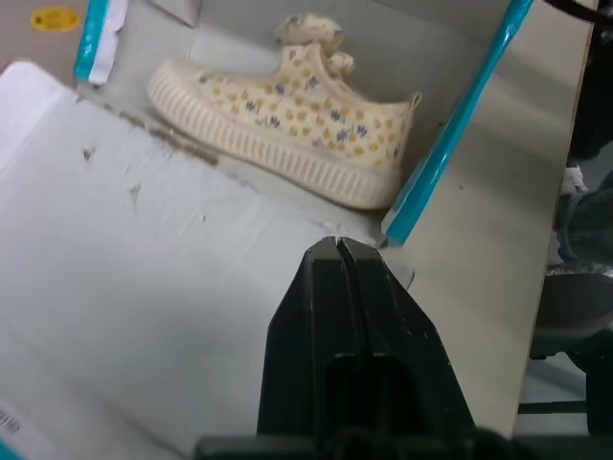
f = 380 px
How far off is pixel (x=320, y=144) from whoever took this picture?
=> 234 mm.
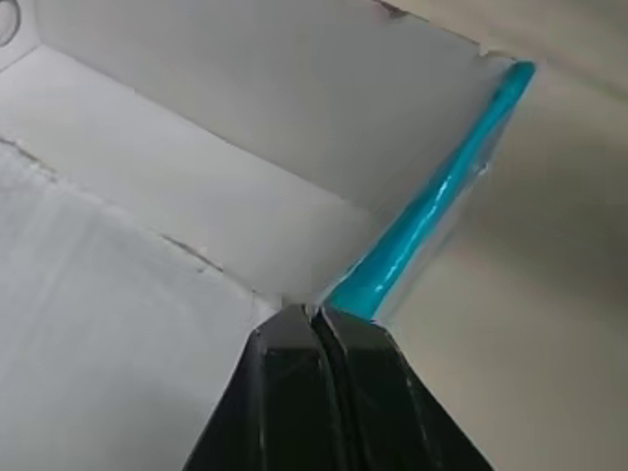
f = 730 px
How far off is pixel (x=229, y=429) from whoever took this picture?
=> 70 mm.
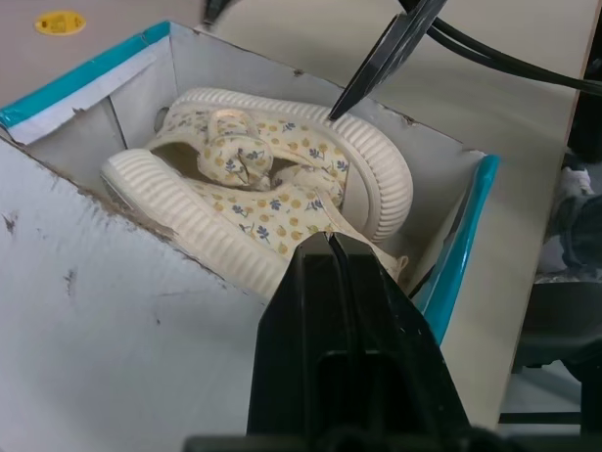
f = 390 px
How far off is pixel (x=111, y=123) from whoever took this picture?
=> 222 mm.
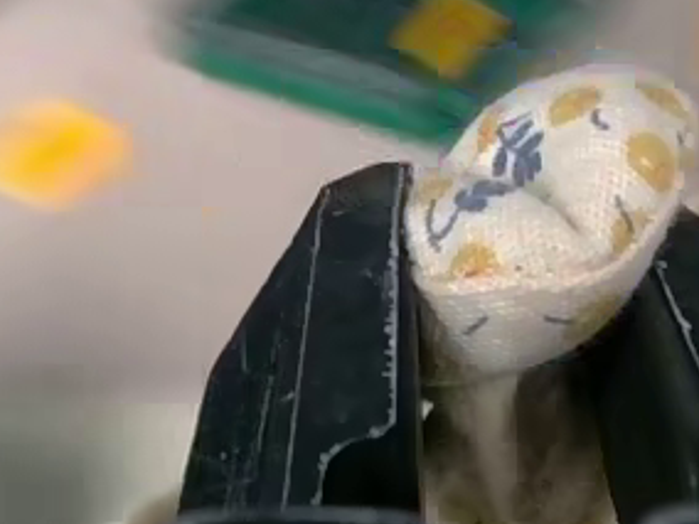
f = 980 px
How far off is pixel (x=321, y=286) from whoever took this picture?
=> 72 mm.
